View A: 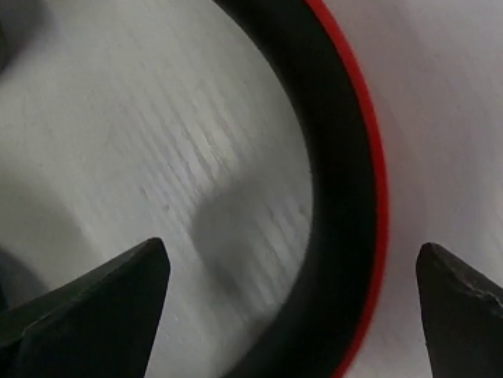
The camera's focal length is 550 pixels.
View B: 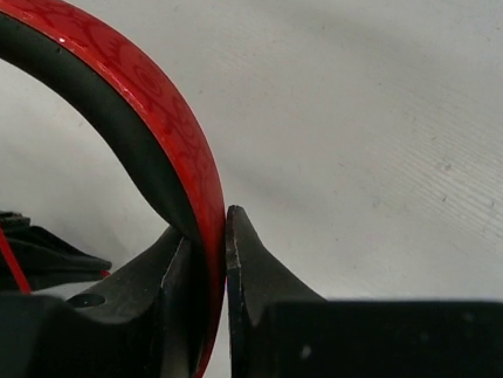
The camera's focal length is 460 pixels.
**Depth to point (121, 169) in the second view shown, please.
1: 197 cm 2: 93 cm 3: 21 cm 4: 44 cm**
4

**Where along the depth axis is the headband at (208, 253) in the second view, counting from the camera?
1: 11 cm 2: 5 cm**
1

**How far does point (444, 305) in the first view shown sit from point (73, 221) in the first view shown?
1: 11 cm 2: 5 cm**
1

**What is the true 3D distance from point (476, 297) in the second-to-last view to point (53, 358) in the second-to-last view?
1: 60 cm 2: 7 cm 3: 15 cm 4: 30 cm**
2

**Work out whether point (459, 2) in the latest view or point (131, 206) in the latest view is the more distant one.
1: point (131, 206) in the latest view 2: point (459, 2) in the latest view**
1

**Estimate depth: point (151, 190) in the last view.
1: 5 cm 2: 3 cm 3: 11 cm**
3

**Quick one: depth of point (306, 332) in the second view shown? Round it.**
3 cm.

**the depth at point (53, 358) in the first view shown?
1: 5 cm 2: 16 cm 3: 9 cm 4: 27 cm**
3

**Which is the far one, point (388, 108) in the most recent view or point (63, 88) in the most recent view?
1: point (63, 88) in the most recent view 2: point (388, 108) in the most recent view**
2

